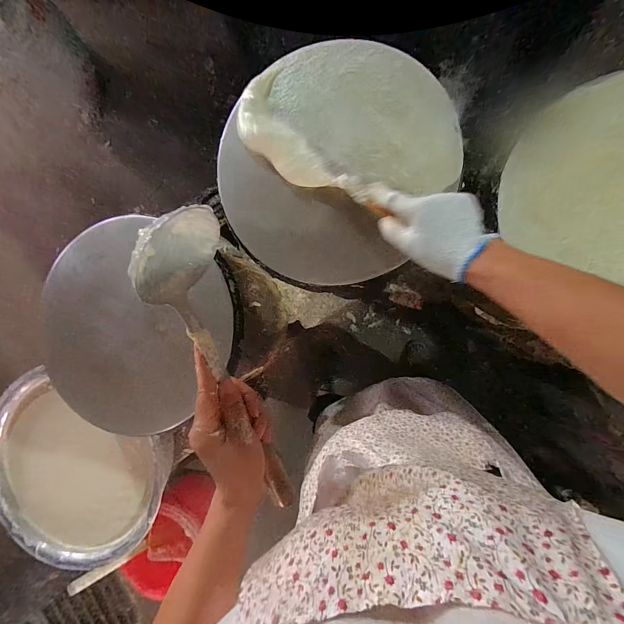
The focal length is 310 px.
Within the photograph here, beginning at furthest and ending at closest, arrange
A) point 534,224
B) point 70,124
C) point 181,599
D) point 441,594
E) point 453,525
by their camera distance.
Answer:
point 70,124 → point 534,224 → point 181,599 → point 453,525 → point 441,594

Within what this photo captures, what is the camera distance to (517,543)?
0.18 m

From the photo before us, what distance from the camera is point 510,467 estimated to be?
0.43m

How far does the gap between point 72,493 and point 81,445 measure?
0.13m

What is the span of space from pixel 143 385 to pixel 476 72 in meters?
1.02

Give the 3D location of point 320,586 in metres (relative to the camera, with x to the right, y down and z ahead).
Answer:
(0.006, 0.178, 0.204)

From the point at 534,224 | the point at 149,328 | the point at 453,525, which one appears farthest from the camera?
the point at 149,328

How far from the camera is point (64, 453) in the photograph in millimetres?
847

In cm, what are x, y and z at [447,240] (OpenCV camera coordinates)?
(15.6, -8.3, 36.2)

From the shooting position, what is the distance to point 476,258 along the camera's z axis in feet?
1.14

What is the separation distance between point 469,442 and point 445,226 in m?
0.32

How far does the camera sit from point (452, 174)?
1.553ft

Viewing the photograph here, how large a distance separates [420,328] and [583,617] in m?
1.24

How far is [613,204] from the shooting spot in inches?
17.24

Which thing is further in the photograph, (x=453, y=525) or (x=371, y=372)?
(x=371, y=372)

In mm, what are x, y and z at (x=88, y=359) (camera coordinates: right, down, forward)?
(-412, 87, 579)

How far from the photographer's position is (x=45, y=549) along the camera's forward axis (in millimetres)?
726

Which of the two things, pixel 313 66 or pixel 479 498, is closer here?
pixel 479 498

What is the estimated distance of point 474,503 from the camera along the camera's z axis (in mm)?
215

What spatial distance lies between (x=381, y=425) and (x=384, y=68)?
55.2cm

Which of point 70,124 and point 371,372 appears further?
point 70,124

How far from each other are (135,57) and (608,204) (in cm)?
203.3

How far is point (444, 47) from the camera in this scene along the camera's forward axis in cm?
77.7
